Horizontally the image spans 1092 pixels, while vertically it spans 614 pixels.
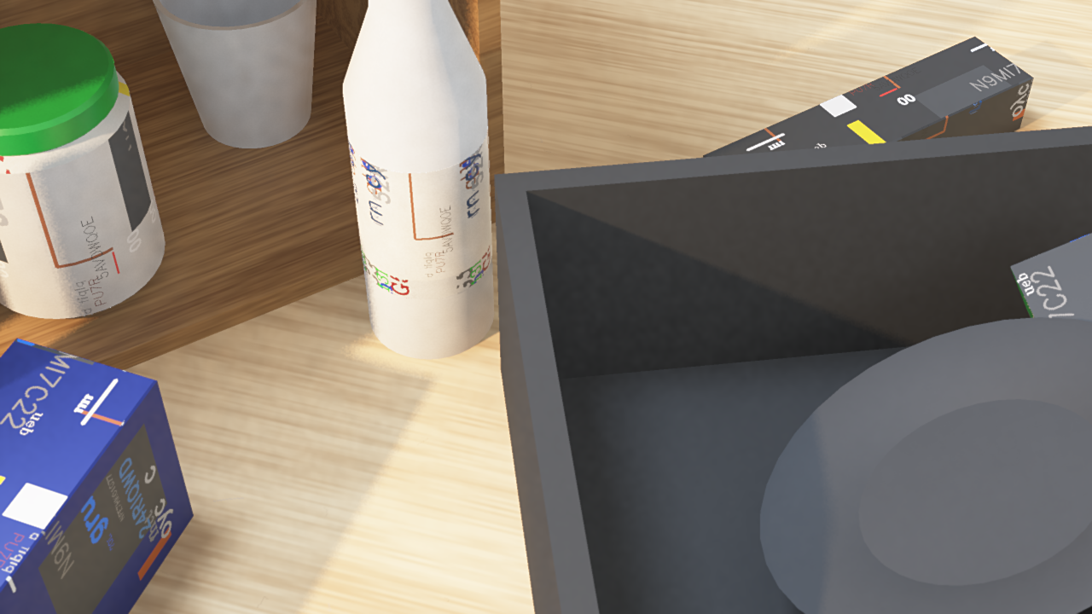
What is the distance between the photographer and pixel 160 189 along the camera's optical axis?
79.6 cm

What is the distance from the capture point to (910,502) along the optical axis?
59.1cm

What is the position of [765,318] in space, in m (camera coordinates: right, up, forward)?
(0.100, -0.005, 0.705)

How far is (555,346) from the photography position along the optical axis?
27.59 inches

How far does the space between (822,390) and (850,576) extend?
158mm

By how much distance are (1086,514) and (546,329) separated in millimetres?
203

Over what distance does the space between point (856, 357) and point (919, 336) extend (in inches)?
1.23

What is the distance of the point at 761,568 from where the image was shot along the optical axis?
64.4cm

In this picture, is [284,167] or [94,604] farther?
[284,167]

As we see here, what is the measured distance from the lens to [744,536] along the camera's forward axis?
2.148ft

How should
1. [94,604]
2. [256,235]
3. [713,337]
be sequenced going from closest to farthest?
[94,604], [713,337], [256,235]

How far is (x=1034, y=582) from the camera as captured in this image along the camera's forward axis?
20.72 inches

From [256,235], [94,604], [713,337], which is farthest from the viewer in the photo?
[256,235]

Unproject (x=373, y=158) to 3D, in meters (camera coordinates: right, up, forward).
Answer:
(-0.072, 0.062, 0.649)

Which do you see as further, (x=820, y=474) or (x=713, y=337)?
(x=713, y=337)

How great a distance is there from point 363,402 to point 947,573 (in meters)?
0.28

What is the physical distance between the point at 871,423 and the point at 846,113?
0.746 ft

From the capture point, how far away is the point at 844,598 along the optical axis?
55.8 cm

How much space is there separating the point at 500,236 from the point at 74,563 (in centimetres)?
20.8

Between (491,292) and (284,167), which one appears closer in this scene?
(491,292)

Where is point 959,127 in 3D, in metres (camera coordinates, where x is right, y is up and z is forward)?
(0.216, 0.094, 0.811)

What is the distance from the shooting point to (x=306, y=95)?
0.82 metres

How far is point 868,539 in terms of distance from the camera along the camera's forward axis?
0.59 m
